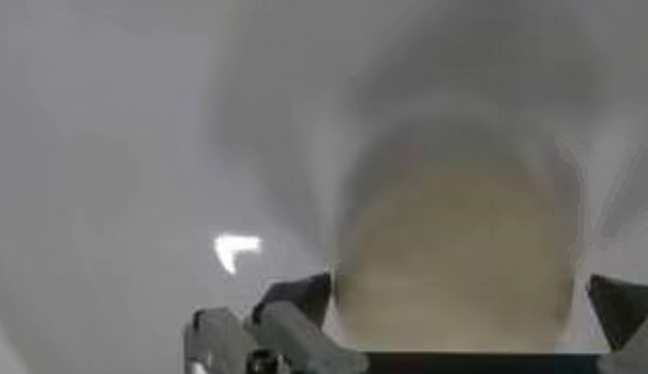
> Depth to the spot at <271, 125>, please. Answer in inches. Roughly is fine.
Its depth is about 10 in.
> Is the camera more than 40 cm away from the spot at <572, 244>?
No.
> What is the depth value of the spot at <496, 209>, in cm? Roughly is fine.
23 cm or so.
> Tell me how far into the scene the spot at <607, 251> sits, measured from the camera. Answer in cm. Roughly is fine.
24 cm, roughly.
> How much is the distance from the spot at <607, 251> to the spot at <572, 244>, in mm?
14 mm or so.
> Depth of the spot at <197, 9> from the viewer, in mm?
About 238 mm.
